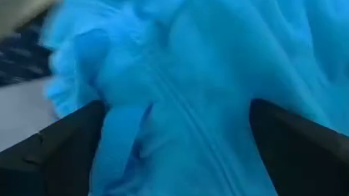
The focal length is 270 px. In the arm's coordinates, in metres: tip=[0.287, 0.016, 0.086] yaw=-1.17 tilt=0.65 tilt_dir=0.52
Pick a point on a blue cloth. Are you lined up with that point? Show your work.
Blue cloth: pixel (205, 56)
Going straight down, the gripper lands at: (181, 113)
Gap right in the image ≈ 0.010 m
Gap up in the image ≈ 0.020 m
Image right, in the arm's axes = (cos(yaw), sin(yaw)) = (cos(-1.17), sin(-1.17)) = (0.390, -0.921)
Image up, in the arm's axes = (-sin(yaw), cos(yaw)) = (0.921, 0.390)
Move = gap right × image right + gap up × image up = 0.010 × (0.390, -0.921) + 0.020 × (0.921, 0.390) = (0.022, -0.001) m
Target = tip + move = (0.287, 0.016) + (0.022, -0.001) = (0.309, 0.015) m
Length of the move = √(0.022² + (-0.001)²) = 0.022 m
Lined up (within 0.02 m)? 0.022 ≥ 0.02, so no
